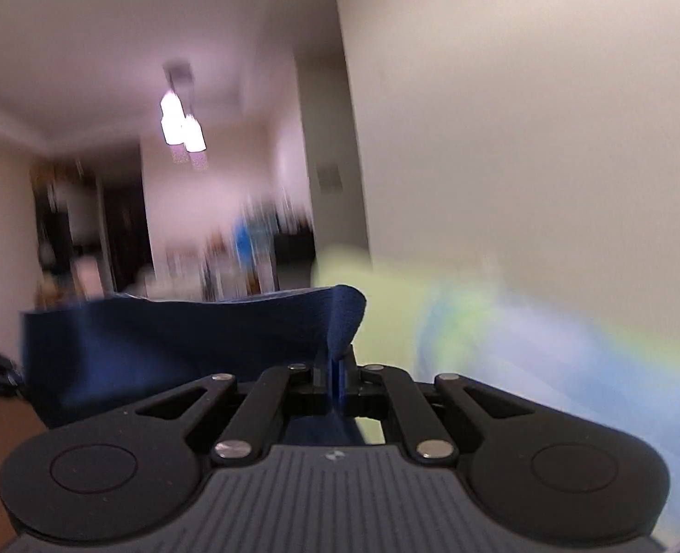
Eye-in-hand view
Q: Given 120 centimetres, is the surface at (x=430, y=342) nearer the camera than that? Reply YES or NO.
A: YES
